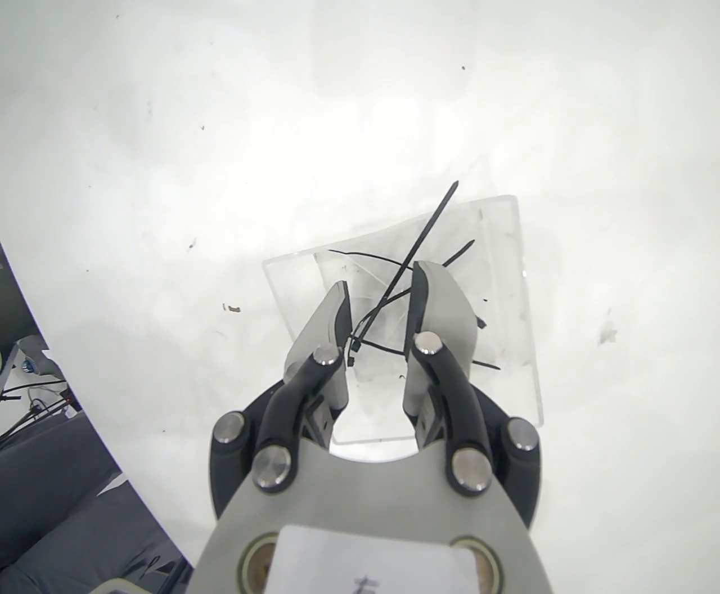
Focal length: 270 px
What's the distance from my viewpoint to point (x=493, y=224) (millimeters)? 120 millimeters
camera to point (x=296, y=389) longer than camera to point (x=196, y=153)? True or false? False
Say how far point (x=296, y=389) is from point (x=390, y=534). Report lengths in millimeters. 40 millimeters
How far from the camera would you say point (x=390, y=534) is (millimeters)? 48 millimeters
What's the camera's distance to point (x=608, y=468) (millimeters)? 151 millimeters
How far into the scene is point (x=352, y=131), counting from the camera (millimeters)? 117 millimeters
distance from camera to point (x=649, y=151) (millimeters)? 101 millimeters
